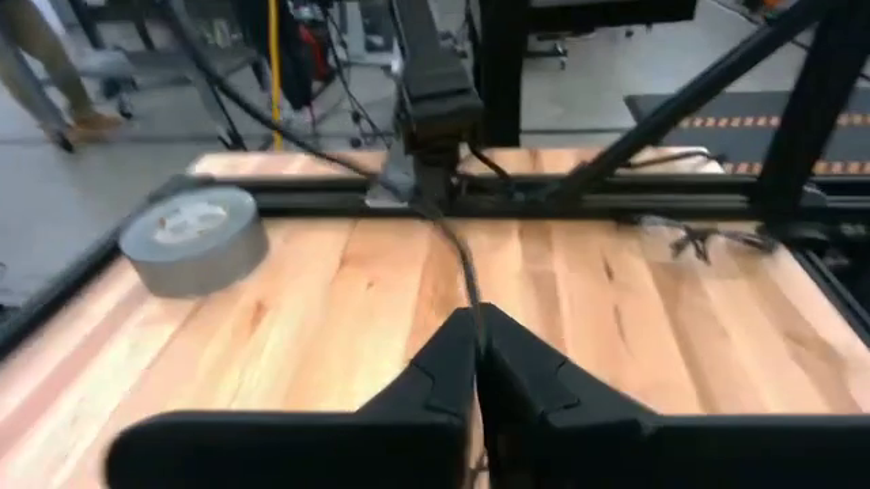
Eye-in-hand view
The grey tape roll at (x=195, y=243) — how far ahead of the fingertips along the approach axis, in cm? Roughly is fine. 31 cm
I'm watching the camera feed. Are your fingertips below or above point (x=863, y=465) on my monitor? above
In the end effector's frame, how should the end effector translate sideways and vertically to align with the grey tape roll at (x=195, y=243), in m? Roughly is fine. left 0.25 m, then down 0.09 m
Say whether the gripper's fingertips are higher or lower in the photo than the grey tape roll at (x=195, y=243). lower
